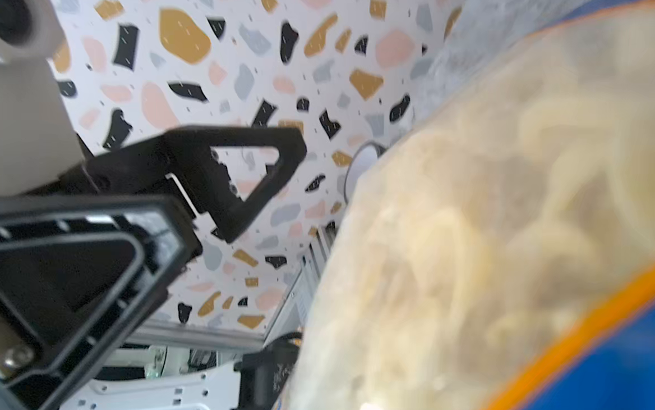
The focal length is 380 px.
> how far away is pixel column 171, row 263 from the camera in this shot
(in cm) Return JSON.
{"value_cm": 11.2}
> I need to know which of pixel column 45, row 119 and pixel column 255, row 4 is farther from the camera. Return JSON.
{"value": "pixel column 255, row 4"}
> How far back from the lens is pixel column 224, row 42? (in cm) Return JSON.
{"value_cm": 55.4}
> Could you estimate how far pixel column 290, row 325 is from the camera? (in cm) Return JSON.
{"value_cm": 71.3}
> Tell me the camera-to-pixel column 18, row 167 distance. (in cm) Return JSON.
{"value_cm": 17.1}
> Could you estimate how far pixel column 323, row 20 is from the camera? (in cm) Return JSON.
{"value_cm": 56.0}
